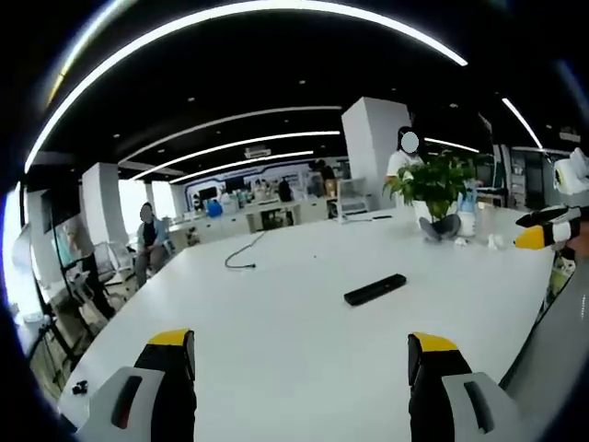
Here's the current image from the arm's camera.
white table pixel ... 275,341
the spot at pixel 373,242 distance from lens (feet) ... 2.2
